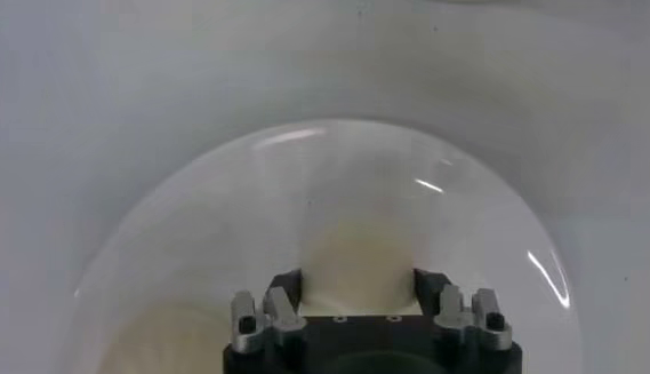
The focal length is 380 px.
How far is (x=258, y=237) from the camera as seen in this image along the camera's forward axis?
22.6 centimetres

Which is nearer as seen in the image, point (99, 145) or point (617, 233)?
point (99, 145)

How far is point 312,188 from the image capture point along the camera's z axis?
0.734ft

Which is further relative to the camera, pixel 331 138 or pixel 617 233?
pixel 617 233

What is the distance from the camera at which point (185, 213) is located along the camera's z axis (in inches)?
8.37

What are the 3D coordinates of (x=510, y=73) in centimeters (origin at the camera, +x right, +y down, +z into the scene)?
(12.7, -7.7, 25.2)

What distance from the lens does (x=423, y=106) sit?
24.5cm

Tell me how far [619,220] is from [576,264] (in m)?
0.047

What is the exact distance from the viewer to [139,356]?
0.724 ft

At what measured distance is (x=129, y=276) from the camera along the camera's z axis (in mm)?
213

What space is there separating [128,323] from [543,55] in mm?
316

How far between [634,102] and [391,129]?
0.642 ft

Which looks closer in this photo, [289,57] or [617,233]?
[289,57]

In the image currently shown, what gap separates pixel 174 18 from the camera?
0.228 m

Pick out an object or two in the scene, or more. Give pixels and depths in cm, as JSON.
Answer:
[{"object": "plate", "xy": [202, 240], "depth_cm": 22.0}]

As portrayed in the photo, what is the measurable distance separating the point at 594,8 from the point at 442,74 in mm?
125

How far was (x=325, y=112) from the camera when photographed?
23.8 centimetres

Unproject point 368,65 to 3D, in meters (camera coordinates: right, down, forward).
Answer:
(0.028, -0.077, 0.241)
